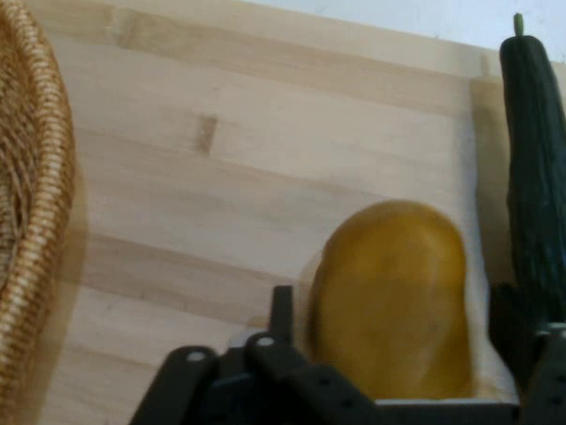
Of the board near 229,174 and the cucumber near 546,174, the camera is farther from the board.
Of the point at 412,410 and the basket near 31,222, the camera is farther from the basket near 31,222.
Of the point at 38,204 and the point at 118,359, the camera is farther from the point at 118,359.
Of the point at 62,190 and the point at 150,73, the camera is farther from the point at 150,73.
